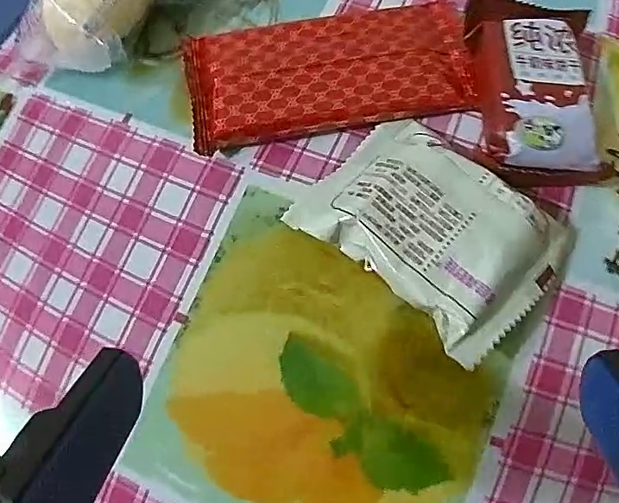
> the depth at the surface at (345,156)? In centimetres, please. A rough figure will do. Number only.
20
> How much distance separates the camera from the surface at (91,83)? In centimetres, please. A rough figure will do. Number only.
22
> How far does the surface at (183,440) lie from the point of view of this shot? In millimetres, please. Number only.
171
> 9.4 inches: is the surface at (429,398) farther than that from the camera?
no
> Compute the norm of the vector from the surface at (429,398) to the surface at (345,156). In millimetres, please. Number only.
94
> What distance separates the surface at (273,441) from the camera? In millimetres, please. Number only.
168
